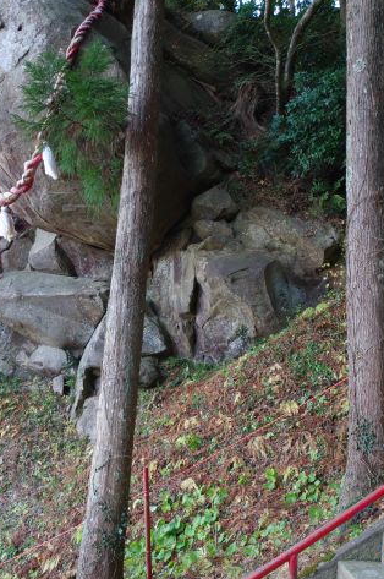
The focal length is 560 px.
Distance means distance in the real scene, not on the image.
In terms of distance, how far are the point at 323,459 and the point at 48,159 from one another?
4.26 meters

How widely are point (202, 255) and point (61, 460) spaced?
415cm

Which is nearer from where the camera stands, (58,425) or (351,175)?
(351,175)

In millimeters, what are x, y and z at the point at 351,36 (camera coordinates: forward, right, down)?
(5059, 1392, -2208)

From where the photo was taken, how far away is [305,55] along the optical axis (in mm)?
11243

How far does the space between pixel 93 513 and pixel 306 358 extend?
12.2 ft

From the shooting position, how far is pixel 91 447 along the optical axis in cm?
900

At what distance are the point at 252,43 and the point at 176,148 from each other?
11.2 ft

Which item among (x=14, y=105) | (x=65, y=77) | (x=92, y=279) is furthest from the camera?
(x=92, y=279)

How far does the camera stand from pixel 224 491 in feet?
21.0

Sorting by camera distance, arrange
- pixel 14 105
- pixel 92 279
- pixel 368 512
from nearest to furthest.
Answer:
pixel 368 512 → pixel 14 105 → pixel 92 279

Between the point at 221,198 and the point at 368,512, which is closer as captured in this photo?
the point at 368,512

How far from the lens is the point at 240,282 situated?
917 cm

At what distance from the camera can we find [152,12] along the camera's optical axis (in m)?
6.03

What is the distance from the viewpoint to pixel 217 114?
37.0ft

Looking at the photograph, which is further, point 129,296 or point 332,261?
point 332,261

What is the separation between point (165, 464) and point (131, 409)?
2196mm

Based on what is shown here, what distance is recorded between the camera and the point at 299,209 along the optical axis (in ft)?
32.5

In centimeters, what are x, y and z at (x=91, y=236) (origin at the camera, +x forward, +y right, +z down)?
(1029, -185, -95)

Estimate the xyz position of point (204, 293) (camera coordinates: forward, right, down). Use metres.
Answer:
(9.54, 0.21, 0.07)

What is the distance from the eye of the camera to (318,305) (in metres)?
8.73

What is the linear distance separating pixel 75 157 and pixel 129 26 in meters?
6.79

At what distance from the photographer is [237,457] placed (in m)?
6.78
